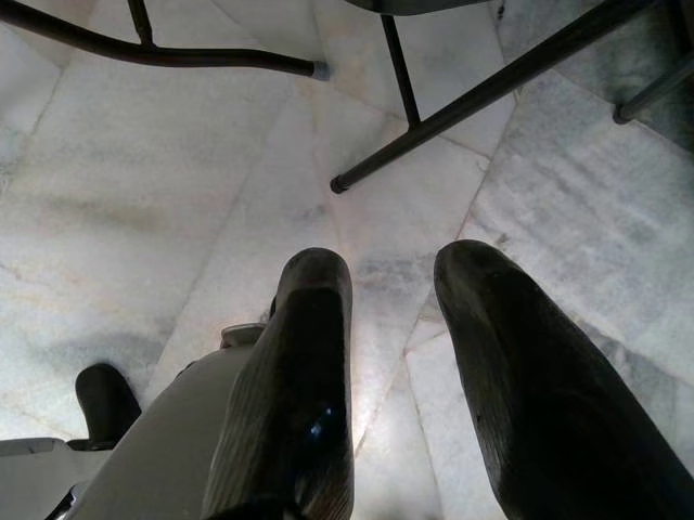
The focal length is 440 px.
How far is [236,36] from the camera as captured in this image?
2.126 feet

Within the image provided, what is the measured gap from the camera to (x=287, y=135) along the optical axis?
646mm

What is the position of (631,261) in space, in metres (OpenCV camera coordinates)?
(0.434, 0.008, 0.662)

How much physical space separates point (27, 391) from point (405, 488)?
23.01 inches

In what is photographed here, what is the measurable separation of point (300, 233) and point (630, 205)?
504mm

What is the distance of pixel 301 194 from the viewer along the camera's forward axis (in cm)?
64.6

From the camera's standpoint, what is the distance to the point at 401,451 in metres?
0.651

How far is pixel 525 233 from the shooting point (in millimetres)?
659

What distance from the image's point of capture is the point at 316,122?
2.118 ft

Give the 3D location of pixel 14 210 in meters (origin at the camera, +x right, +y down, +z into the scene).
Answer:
(-0.498, -0.068, 0.644)

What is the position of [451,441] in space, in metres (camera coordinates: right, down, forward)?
(0.155, 0.277, 0.649)

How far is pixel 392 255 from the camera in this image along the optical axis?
643 mm

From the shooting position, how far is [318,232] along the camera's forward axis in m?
0.648

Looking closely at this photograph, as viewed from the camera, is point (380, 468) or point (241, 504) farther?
point (380, 468)

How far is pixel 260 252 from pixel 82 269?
263 millimetres

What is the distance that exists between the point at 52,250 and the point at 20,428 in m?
0.271

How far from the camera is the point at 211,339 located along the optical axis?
2.119 ft

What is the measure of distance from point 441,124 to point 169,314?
470 millimetres

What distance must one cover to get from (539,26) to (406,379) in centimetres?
56.0

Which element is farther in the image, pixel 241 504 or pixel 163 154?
pixel 163 154

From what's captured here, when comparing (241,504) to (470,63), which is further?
(470,63)
